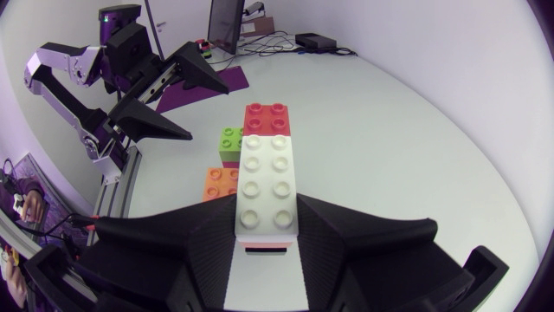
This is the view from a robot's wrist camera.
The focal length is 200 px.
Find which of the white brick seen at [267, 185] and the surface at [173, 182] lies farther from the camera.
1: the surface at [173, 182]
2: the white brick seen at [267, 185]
1
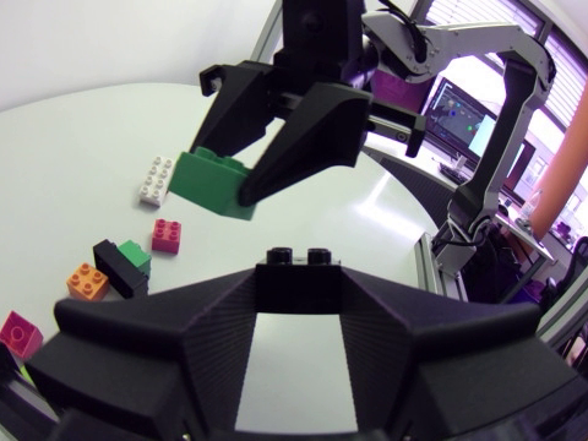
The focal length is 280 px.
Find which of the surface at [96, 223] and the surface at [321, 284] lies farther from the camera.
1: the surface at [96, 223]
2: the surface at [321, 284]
1
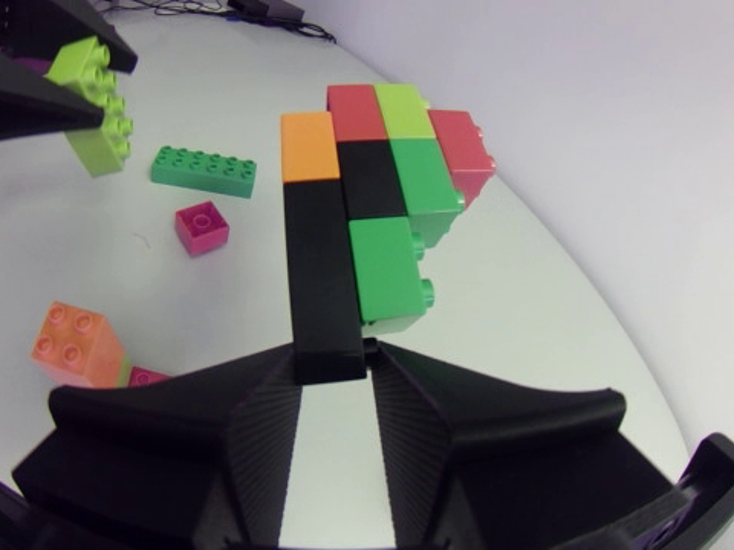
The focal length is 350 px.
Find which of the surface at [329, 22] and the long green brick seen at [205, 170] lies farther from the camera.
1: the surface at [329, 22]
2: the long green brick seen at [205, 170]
1
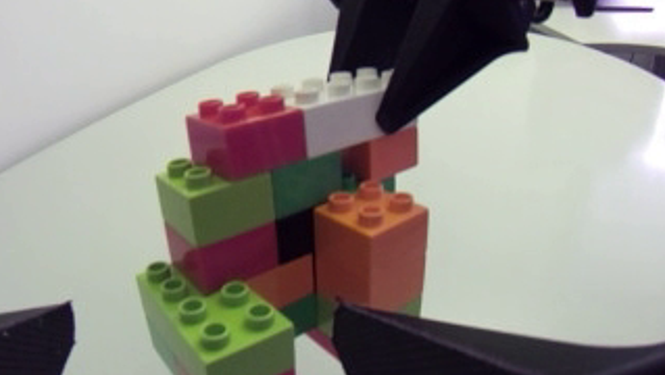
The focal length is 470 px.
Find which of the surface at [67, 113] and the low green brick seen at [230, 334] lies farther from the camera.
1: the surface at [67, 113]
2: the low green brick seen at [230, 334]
1
